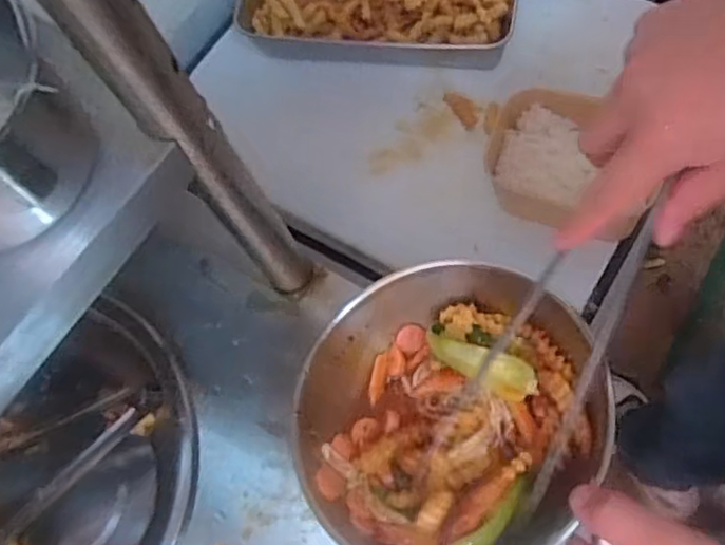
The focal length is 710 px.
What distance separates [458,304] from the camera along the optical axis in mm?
447

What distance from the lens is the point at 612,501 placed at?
0.322 m

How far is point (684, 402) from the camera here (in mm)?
840

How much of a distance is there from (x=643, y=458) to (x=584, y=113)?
0.716 m

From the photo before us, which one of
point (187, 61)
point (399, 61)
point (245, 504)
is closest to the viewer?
point (245, 504)

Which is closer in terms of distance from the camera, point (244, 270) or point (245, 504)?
point (245, 504)

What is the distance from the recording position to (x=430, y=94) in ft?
2.573

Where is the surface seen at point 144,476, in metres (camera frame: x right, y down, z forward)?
(-0.182, 0.177, 0.646)

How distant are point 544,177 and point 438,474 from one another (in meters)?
0.347

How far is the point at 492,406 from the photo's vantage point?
1.412 ft

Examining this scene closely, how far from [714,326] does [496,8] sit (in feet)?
2.855

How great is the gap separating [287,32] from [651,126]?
583 mm

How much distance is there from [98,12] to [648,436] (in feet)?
3.527

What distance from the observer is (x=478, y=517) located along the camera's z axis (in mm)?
392

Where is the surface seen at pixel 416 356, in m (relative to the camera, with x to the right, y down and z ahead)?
(0.039, 0.056, 0.472)

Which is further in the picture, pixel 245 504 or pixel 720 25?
pixel 245 504

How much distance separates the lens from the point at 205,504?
0.589 meters

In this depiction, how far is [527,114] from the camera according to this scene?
69.4cm

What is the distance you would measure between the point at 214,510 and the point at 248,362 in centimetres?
12.1

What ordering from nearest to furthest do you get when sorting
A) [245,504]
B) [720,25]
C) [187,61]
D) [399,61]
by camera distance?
[720,25], [245,504], [399,61], [187,61]

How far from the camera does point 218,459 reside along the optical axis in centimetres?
60.2

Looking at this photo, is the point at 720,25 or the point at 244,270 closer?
the point at 720,25

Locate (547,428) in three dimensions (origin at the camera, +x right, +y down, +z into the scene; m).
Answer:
(0.113, 0.095, 0.414)
